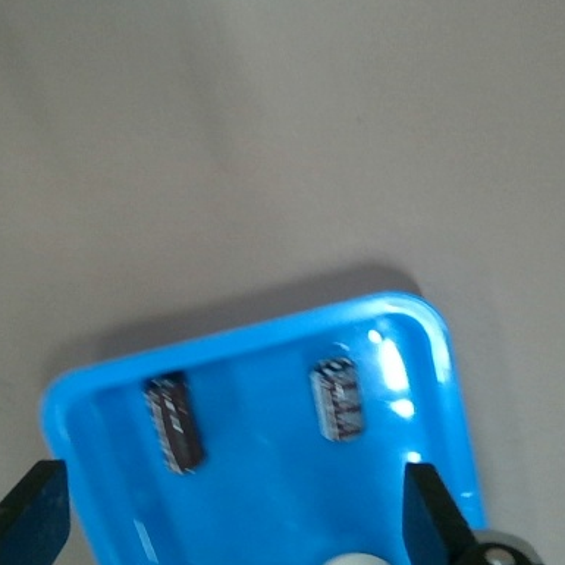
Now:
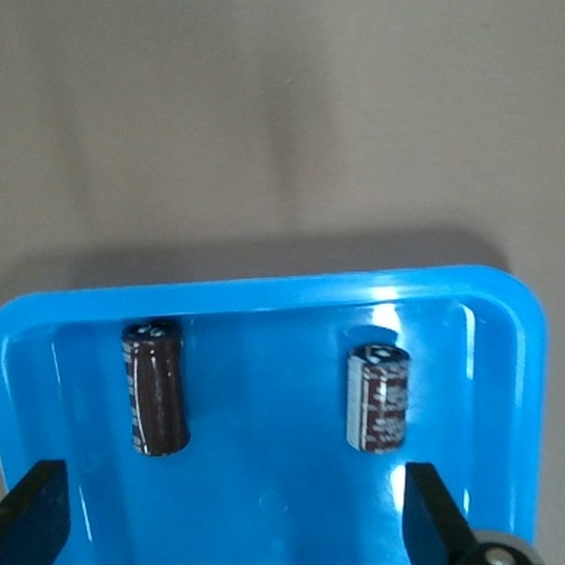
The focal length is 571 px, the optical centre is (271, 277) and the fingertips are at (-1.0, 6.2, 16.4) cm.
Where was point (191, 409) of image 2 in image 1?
[204, 433]
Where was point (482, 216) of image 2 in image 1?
[390, 252]
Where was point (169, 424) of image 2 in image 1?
[190, 447]
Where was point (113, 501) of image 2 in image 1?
[159, 512]
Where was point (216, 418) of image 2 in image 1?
[225, 437]
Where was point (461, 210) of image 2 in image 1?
[374, 250]
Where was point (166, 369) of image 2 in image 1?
[180, 407]
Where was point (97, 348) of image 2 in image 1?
[127, 402]
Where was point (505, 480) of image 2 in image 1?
[446, 448]
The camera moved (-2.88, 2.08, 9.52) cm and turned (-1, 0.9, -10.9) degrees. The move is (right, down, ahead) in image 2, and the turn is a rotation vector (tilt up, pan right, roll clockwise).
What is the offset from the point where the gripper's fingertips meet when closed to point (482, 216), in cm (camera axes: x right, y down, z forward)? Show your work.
Same point in image 1: (390, 252)
Lens distortion: small
With the camera's turn undone = (390, 252) rotated by (1, -0.9, 10.9) degrees = (384, 264)
Parallax in x = 384 − 482 = -98 px
Pixels from centre = 384 − 271 = 113 px
Depth = (focal length × move right − pixels from centre × move ahead) ÷ parallax = (571 × (-2.88) − 113 × 9.52) ÷ (-98) = (-1644.48 − 1075.76) ÷ (-98) = -2720.24 ÷ (-98) = 27.8 cm
Right of the camera = (x − centre x) × depth ÷ focal length = (482 − 271) × 27.8 ÷ 571 = 10.3 cm
Down from the camera = (y − centre y) × depth ÷ focal length = (216 − 277) × 27.8 ÷ 571 = -3.0 cm
From the fingertips = (right, down, depth) − fingertips = (10.3, -3.0, 27.8) − (-1.0, 6.2, 16.4) = (11.3, -9.2, 11.4) cm
Between the fingers? no
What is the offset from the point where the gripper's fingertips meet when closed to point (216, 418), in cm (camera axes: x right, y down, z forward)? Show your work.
Same point in image 1: (225, 437)
Lens distortion: small
With the camera's turn undone = (225, 437) rotated by (1, -0.9, 10.9) degrees = (188, 414)
Parallax in x = 188 − 216 = -28 px
Pixels from centre = 188 − 271 = -83 px
Depth = (focal length × move right − pixels from centre × move ahead) ÷ parallax = (571 × (-2.88) − (-83) × 9.52) ÷ (-28) = (-1644.48 − (-790.16)) ÷ (-28) = -854.32 ÷ (-28) = 30.5 cm
Right of the camera = (x − centre x) × depth ÷ focal length = (216 − 271) × 30.5 ÷ 571 = -2.9 cm
Down from the camera = (y − centre y) × depth ÷ focal length = (418 − 277) × 30.5 ÷ 571 = 7.5 cm
From the fingertips = (right, down, depth) − fingertips = (-2.9, 7.5, 30.5) − (-1.0, 6.2, 16.4) = (-1.9, 1.3, 14.1) cm
Between the fingers? no
